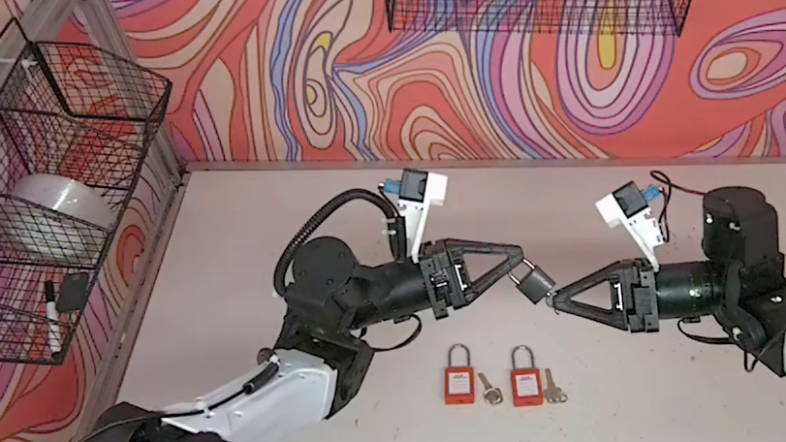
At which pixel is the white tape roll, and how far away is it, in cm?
(69, 201), 74.8 cm
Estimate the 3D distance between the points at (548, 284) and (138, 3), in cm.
74.9
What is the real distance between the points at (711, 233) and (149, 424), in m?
0.504
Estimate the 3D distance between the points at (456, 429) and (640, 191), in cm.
41.0
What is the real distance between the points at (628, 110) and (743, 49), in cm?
20.4
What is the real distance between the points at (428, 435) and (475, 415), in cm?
6.8
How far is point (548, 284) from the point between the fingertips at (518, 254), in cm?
4.4
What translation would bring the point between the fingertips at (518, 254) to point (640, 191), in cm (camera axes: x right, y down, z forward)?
12.3, -6.4, -0.9
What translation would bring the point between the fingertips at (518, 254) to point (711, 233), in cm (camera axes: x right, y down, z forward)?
18.2, -2.2, -5.3
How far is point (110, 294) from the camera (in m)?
1.068
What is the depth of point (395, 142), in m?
1.240
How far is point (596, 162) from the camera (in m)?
1.279
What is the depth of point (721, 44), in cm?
112.2
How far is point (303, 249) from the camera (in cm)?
64.7
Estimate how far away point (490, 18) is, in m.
1.084
